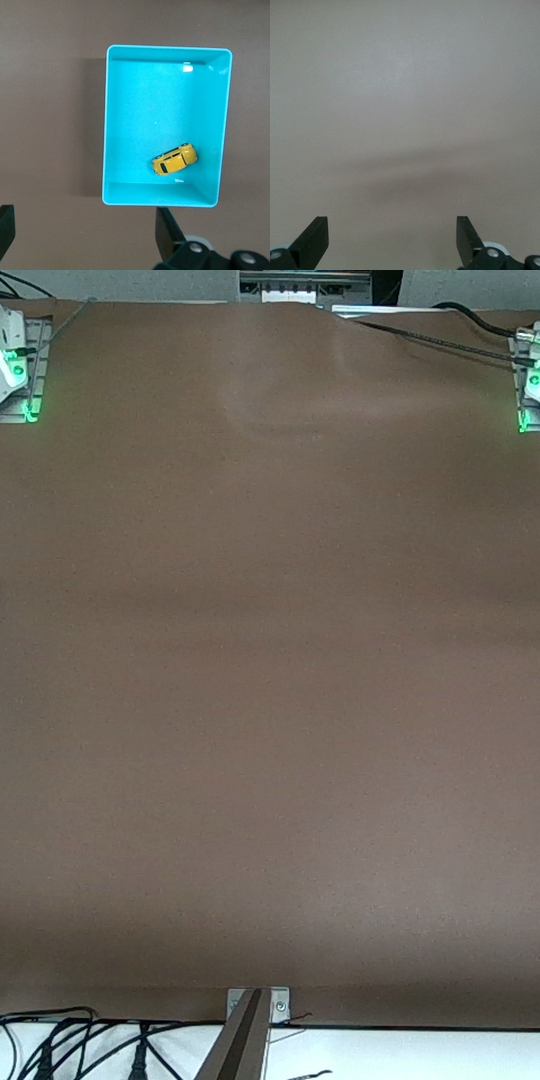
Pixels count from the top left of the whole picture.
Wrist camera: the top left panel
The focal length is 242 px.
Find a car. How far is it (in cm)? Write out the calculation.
Location: (174, 160)
Edges: (154, 170), (195, 151)
Apparent size = √((195 − 154)² + (170 − 151)²) = 45 px
True size ≈ 10.3 cm
Depth = focal length × true size ÷ apparent size = 242 × 10.3 ÷ 45 = 55.4 cm
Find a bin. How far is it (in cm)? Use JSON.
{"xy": [114, 130], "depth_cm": 58.3}
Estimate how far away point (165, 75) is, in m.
0.564
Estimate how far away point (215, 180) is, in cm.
47.6
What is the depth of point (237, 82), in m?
0.566
